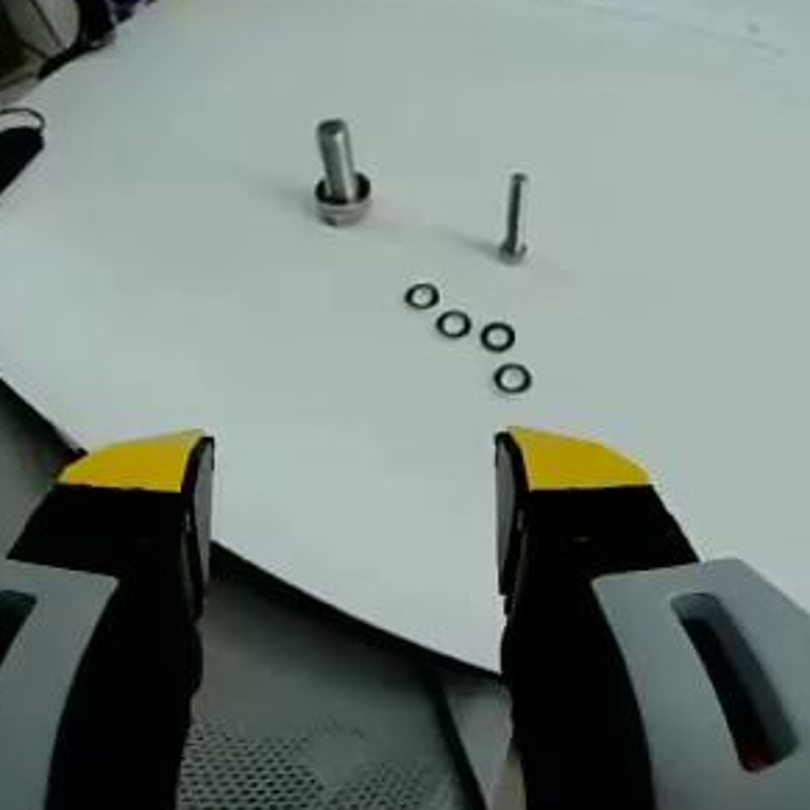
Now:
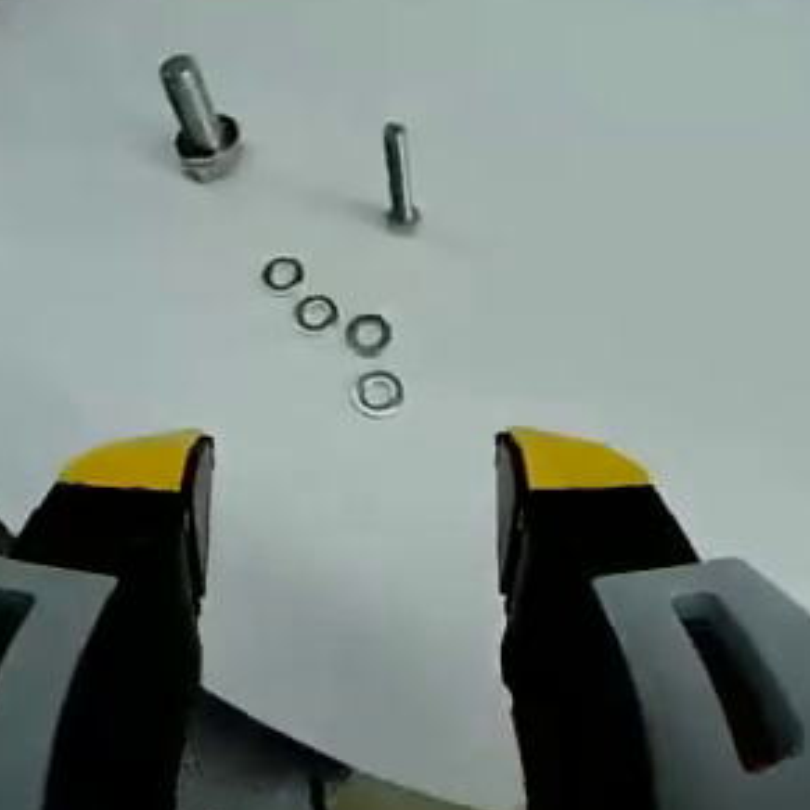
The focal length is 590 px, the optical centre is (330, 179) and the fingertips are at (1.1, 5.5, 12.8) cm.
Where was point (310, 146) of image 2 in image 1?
[427, 197]
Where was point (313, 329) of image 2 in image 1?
[452, 337]
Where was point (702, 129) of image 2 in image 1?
[732, 179]
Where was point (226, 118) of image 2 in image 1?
[360, 175]
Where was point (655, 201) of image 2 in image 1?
[703, 235]
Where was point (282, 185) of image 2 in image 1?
[407, 228]
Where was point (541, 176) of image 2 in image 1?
[617, 219]
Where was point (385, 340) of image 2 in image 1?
[511, 341]
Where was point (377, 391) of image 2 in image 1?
[511, 379]
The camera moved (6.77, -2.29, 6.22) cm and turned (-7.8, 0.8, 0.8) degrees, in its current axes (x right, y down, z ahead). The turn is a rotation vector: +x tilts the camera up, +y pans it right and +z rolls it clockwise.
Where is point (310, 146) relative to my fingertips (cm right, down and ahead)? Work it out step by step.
In image 1: (427, 197)
Lens distortion: small
Without the rotation = (427, 197) rotated by (7.8, -0.8, -0.8) degrees = (419, 115)
Disparity in x = 419 - 310 = 109 px
Pixels from centre = 419 - 330 = 89 px
Depth = (focal length * move right - pixels from centre * move ahead) / disparity = (590 * 6.77 - 89 * 6.22) / 109 = (3994.3 - 553.58) / 109 = 3440.72 / 109 = 31.6 cm
Right of the camera = (x - centre x) * depth / focal length = (310 - 330) * 31.6 / 590 = -1.1 cm
Down from the camera = (y - centre y) * depth / focal length = (146 - 179) * 31.6 / 590 = -1.8 cm
From the fingertips = (right, down, depth) - fingertips = (-1.1, -1.8, 31.6) - (1.1, 5.5, 12.8) = (-2.2, -7.3, 18.8) cm
Between the fingers? no
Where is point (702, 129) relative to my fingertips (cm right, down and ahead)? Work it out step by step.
In image 1: (732, 179)
Lens distortion: too large to triangulate
Depth by eye ≈ 28.1 cm
Right of the camera ≈ 20.8 cm
Down from the camera ≈ -2.8 cm
From the fingertips = (right, down, depth) - fingertips = (20.8, -2.8, 28.1) - (1.1, 5.5, 12.8) = (19.7, -8.3, 15.3) cm
Between the fingers? no
